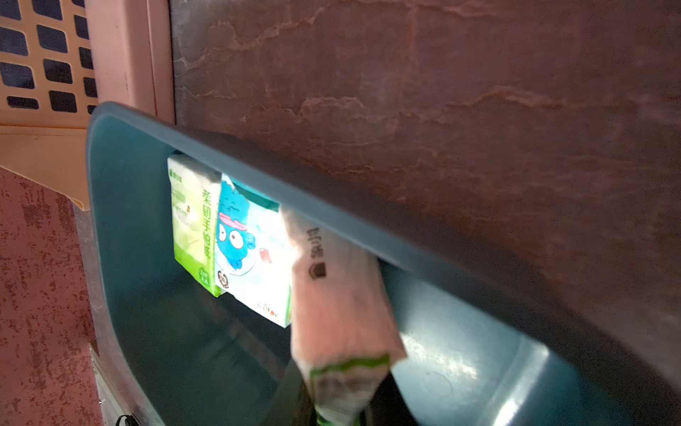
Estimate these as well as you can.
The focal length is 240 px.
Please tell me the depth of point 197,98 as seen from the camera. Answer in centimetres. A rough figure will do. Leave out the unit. 18
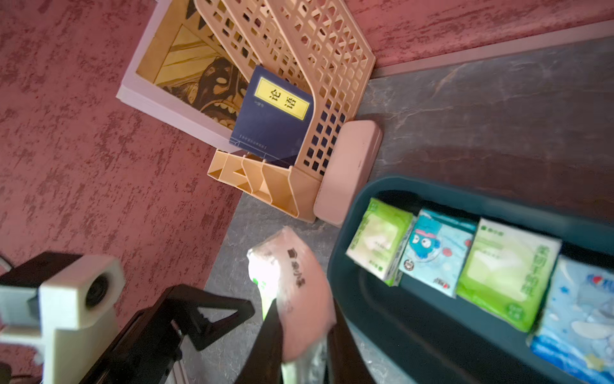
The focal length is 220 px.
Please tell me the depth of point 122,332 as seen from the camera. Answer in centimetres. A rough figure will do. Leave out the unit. 18
